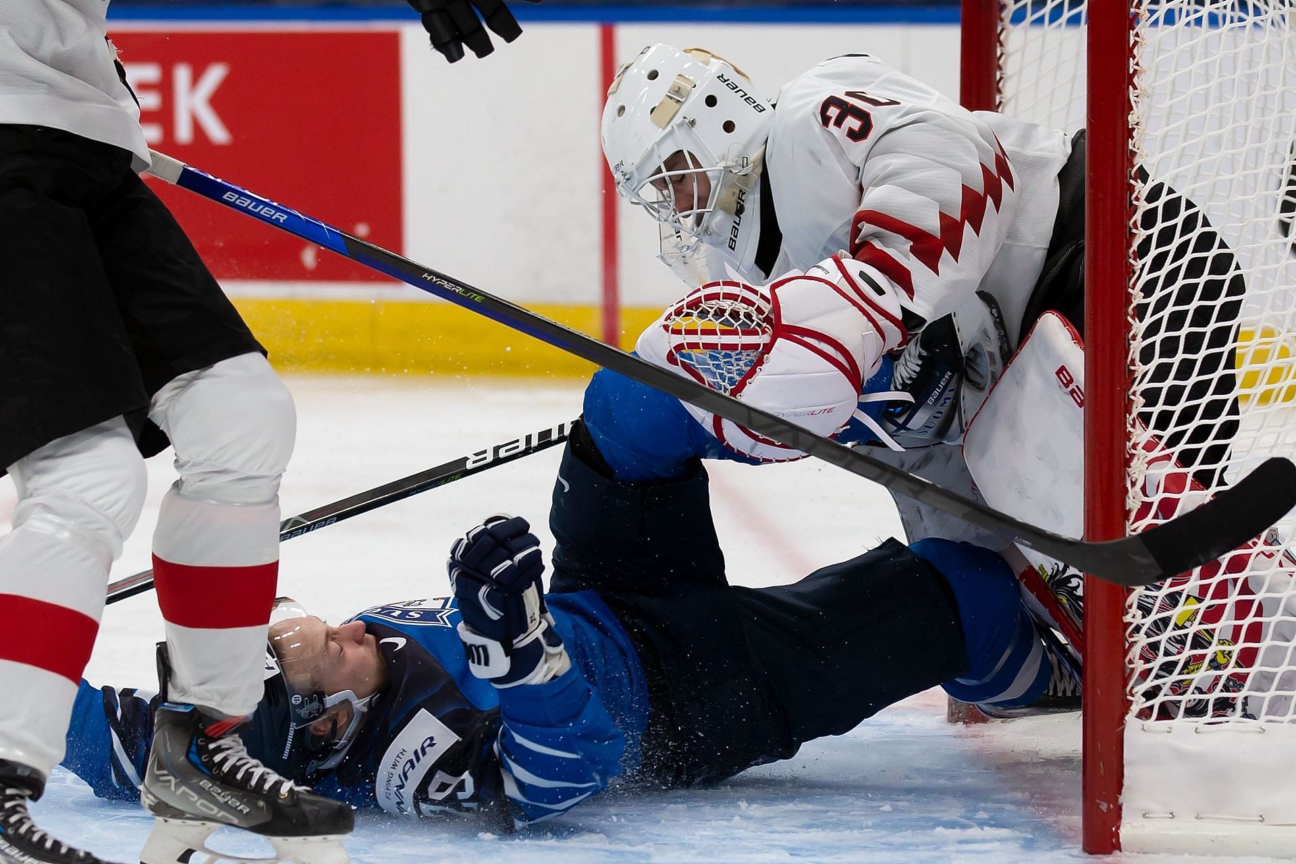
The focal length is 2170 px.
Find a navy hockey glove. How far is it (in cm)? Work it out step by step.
Position in the image: (504, 604)
Opposite edges: (486, 520), (524, 683)
Size in pixels = sqrt((524 - 486)^2 + (683 - 520)^2) = 167 px
True size: about 21.8 cm
Depth = focal length * true size / size in pixels = 2170 * 21.8 / 167 = 283.3 cm
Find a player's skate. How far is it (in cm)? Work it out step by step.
Position in the image: (1056, 684)
Opposite edges: (1008, 718), (1072, 655)
Size in pixels = sqrt((1072 - 1008)^2 + (718 - 655)^2) = 90 px
True size: about 13.9 cm
Depth = focal length * true size / size in pixels = 2170 * 13.9 / 90 = 335.1 cm
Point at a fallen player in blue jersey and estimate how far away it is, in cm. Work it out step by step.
Position in the image: (600, 665)
Opposite edges: (71, 735), (1020, 603)
Size in pixels = sqrt((1020 - 71)^2 + (735 - 603)^2) = 958 px
True size: about 136.9 cm
Depth = focal length * true size / size in pixels = 2170 * 136.9 / 958 = 310.1 cm
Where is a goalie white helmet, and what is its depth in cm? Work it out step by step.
Position in the image: (688, 148)
Opposite edges: (660, 44), (727, 256)
Size in pixels = sqrt((727 - 660)^2 + (256 - 44)^2) = 222 px
True size: about 33.6 cm
Depth = focal length * true size / size in pixels = 2170 * 33.6 / 222 = 328.4 cm
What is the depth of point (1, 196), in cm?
242.5
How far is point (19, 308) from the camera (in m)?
2.405
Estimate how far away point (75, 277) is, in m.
2.444
